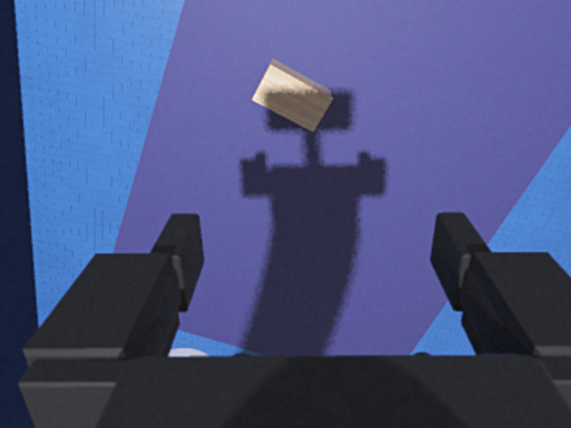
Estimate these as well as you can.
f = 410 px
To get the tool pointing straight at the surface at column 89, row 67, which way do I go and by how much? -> 20.7 cm left, then 0.8 cm up
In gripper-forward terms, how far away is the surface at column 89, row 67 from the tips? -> About 27.5 cm
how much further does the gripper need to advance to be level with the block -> About 24.3 cm
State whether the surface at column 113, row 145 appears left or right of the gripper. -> Left
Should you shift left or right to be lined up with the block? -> Left
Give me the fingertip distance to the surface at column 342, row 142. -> About 28.8 cm
